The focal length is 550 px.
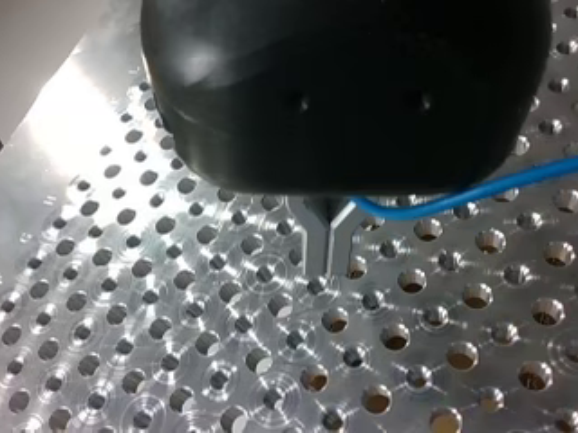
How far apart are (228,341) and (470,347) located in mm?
81

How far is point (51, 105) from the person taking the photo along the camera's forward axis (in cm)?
28.5

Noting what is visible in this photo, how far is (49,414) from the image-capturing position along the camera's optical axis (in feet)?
0.638

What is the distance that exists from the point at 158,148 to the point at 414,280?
130 mm

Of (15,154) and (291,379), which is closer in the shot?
(291,379)

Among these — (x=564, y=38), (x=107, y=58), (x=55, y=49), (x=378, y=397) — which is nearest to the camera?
(x=378, y=397)

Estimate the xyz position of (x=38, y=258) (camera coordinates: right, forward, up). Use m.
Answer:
(-0.106, 0.233, -0.018)

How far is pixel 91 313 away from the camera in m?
0.212

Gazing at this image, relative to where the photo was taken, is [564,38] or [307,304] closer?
[307,304]

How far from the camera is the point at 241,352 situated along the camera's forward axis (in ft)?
0.618

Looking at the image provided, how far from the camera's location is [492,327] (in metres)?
0.173

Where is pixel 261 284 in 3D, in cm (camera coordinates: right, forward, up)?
(-1.0, 20.0, -2.5)

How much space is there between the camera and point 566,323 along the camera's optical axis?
168mm

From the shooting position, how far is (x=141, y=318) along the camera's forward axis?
205mm

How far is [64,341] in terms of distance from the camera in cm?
20.8

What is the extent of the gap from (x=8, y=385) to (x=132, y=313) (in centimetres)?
5.4

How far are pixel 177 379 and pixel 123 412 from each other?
2.2 centimetres
